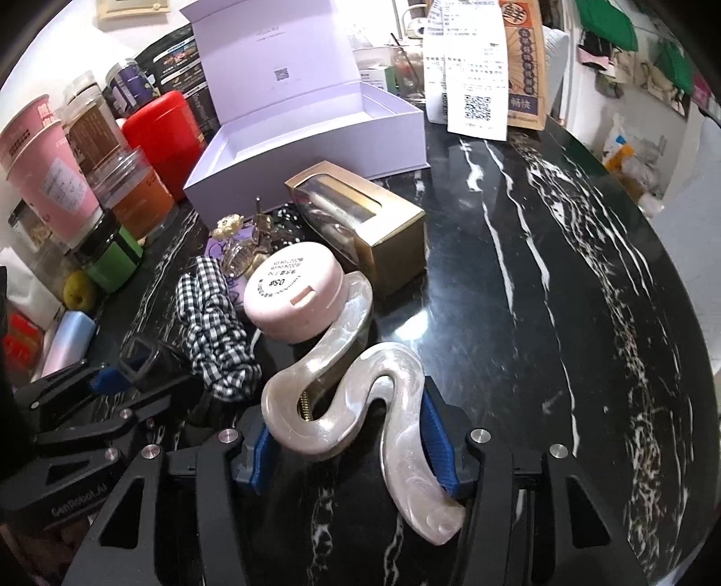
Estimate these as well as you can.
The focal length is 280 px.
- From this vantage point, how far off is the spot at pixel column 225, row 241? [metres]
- 0.161 metres
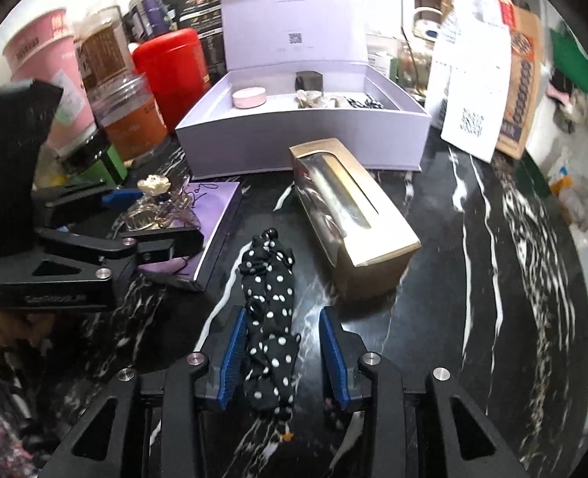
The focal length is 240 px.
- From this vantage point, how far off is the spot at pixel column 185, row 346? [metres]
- 0.120 metres
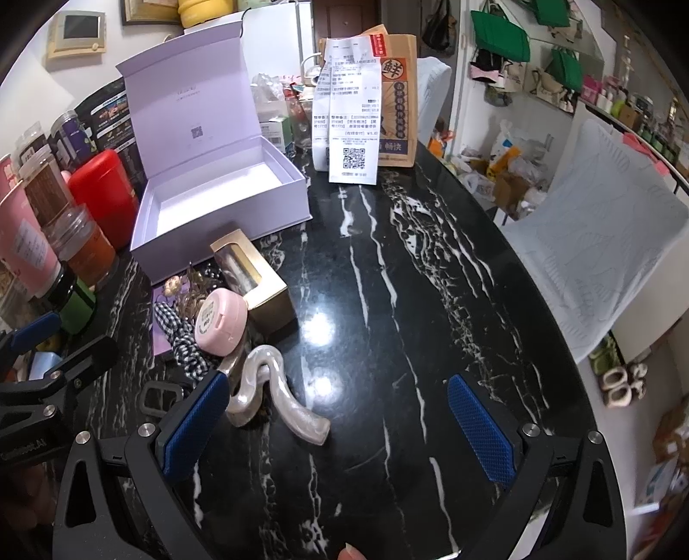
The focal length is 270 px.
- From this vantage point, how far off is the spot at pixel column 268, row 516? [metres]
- 0.134 metres
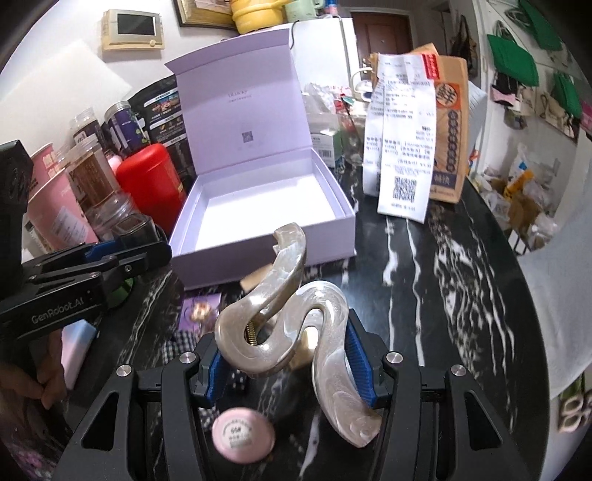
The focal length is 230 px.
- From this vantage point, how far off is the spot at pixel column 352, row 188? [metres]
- 0.371 metres
